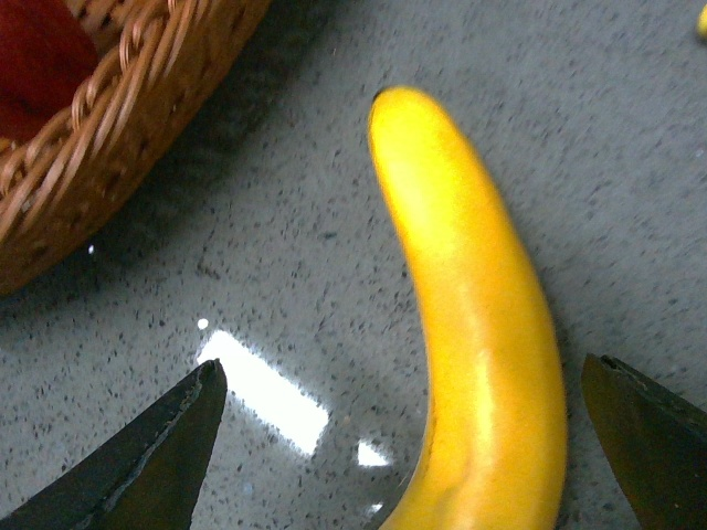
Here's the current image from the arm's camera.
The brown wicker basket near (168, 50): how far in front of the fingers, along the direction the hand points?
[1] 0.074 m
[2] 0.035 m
1

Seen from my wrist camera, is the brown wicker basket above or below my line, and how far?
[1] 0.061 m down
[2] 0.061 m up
2

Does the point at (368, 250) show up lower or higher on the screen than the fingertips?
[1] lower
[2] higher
2

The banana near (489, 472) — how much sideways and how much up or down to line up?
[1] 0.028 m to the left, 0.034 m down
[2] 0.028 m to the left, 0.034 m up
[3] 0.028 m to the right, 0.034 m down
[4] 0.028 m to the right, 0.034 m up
3

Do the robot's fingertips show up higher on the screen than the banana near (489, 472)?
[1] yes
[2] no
1

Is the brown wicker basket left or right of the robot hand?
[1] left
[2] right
1

